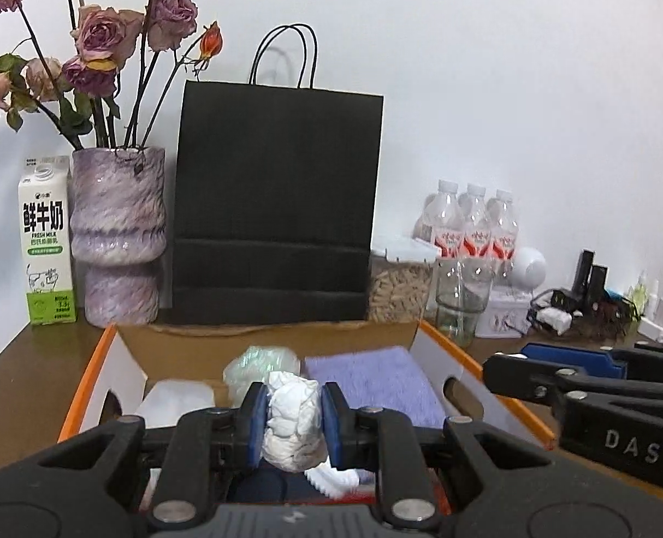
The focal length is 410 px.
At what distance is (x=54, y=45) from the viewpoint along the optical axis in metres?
0.450

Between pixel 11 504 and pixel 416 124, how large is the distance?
67.5 centimetres

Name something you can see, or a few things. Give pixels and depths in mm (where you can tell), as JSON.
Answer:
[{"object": "crumpled white paper ball", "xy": [294, 418], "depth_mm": 131}, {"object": "milk carton", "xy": [45, 249], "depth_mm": 449}, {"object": "purple cloth", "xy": [370, 380], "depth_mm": 331}, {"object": "white plastic container", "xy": [173, 405]}, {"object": "orange cardboard box", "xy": [92, 386], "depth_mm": 253}, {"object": "black paper bag", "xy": [274, 200], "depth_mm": 500}]

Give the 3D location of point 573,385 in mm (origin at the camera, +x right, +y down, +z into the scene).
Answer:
(94, 43, 132)

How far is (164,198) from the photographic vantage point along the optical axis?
1.732 feet

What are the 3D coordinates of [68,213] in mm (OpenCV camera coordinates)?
(-345, -79, 455)

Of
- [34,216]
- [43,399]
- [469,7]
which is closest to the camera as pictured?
[43,399]

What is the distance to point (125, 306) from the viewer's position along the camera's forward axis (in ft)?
1.592

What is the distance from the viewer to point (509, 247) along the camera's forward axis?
67.4 centimetres

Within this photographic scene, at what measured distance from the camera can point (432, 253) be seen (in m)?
0.569

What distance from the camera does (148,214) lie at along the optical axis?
1.546ft

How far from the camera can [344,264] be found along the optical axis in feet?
1.762

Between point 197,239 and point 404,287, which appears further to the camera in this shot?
point 404,287

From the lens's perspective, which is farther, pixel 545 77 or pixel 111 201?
pixel 545 77

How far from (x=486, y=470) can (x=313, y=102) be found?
0.482m

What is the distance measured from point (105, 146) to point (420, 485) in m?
0.490

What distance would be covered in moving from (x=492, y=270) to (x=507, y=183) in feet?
0.559

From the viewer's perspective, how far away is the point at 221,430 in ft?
0.308
